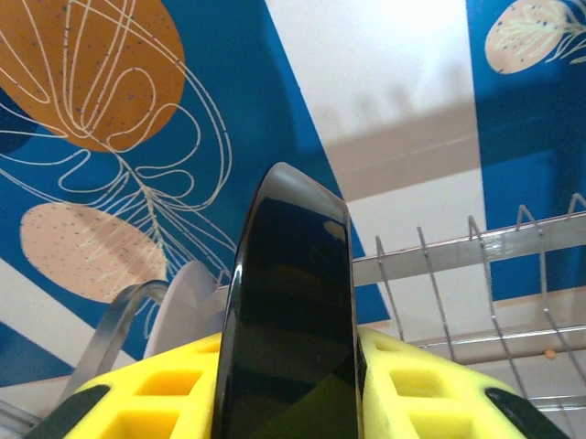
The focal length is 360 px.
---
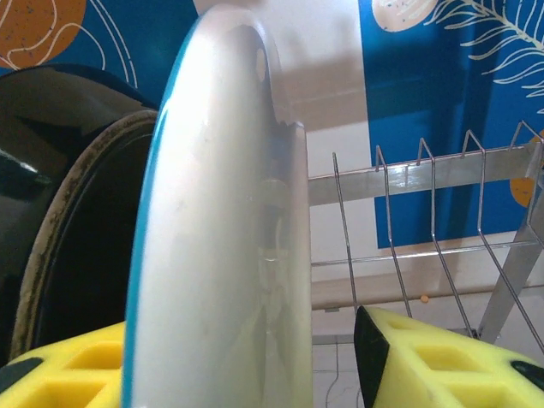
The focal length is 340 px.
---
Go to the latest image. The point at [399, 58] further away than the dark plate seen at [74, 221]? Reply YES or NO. YES
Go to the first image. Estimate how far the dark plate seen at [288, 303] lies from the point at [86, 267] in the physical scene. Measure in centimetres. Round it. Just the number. 44
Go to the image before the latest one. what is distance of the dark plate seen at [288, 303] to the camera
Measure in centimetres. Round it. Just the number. 8
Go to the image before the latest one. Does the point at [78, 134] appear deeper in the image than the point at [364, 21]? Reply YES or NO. YES
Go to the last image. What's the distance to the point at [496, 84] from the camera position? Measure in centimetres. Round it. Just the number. 30
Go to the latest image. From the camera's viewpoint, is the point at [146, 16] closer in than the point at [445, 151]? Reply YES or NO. YES
